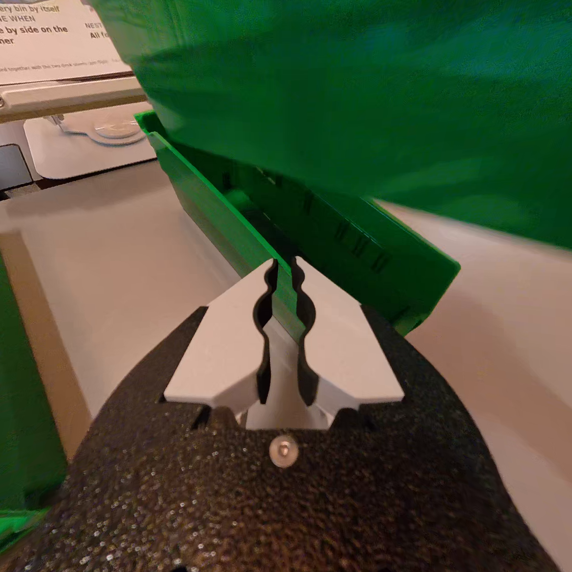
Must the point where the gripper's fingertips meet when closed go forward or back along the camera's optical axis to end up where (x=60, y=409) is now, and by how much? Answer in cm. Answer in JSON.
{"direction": "forward", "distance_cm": 3.0}

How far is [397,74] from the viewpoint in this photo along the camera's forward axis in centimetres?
6.0

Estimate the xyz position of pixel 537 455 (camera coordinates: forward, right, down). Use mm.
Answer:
(200, 210, 141)

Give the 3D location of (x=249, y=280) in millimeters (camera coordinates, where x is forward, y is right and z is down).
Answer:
(112, -17, -3)

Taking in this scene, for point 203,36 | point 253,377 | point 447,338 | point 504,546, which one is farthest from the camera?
point 447,338

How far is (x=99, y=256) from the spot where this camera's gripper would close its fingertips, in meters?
0.223

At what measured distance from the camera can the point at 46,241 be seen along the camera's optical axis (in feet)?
0.843

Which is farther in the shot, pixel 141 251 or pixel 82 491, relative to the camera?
pixel 141 251

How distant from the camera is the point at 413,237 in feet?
0.580

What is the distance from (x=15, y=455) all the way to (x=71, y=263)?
180 millimetres

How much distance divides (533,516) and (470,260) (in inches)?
9.75

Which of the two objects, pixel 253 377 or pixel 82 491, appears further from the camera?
pixel 253 377

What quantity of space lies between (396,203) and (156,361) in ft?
0.303

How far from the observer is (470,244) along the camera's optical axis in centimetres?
32.4

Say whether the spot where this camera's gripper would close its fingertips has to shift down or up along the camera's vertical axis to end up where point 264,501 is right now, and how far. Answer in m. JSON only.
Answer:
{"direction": "down", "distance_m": 0.053}

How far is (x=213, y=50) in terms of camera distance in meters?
0.099

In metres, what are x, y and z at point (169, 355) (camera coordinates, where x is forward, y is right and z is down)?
(0.076, -0.037, 0.022)

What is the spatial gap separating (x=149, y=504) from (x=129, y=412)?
0.080ft

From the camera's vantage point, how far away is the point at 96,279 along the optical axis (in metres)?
0.241

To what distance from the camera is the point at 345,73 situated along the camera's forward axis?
6.9cm

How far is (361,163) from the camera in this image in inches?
3.19

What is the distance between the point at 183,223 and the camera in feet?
0.953

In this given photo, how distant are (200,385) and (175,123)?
18.7 centimetres

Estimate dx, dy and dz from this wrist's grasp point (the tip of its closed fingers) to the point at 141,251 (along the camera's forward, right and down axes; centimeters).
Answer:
(11.1, -15.9, -2.3)

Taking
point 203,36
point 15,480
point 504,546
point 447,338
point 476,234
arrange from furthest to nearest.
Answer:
point 476,234, point 447,338, point 15,480, point 203,36, point 504,546

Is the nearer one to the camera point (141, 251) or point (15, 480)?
point (15, 480)

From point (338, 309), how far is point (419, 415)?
0.043 m
